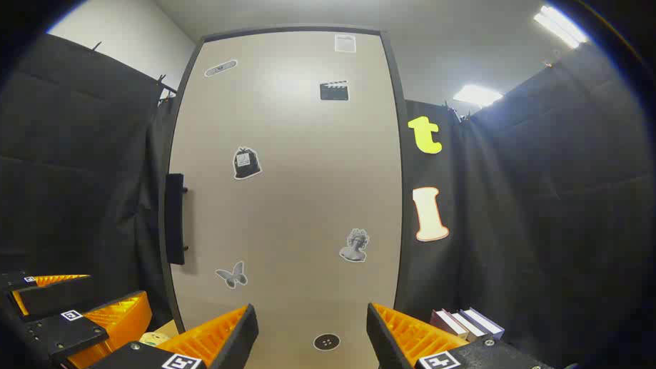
Camera-to-spot at pixel [429, 182] range?
Answer: 1162 millimeters.
What's the camera's distance to the spot at pixel [137, 211]?
Answer: Close to 785 millimeters.
Where along the depth axis is the spot at pixel [378, 46], counting from the camera?
Answer: The depth is 346 millimeters.
How far is the spot at pixel [376, 164] from where the picture was taken?
Answer: Depth: 316 millimeters.
Find out if the spot at pixel [334, 170] is farther than 450 millimeters from the camera
Answer yes or no.
Answer: No.
Tell me how far into the scene the spot at pixel [346, 173] sits, measured from the camera.
Answer: I'd estimate 315 millimeters.
How far off is the spot at pixel [356, 233] from whoever took this picture?
Answer: That's 306 millimeters.
